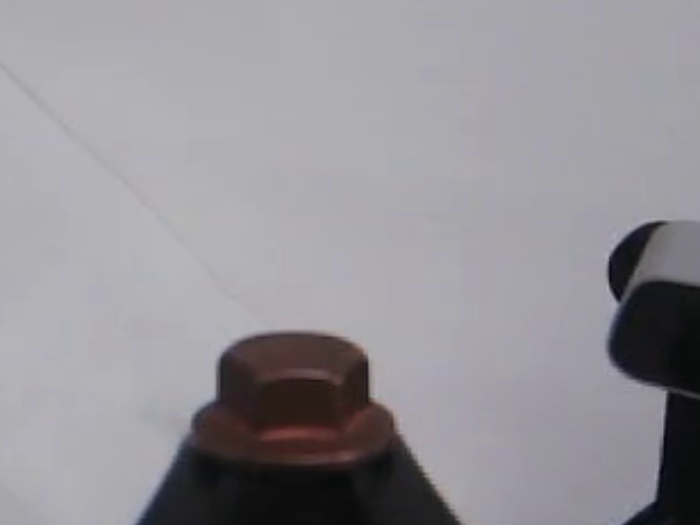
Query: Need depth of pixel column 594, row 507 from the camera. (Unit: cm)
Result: 71 cm.
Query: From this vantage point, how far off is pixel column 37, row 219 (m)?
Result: 0.66 m.
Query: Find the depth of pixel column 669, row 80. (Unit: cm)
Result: 63 cm.
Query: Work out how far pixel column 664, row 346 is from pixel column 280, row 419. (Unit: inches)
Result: 5 in.
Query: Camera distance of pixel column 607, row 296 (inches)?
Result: 27 in.
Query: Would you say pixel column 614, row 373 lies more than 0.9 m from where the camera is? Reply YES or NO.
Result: NO.
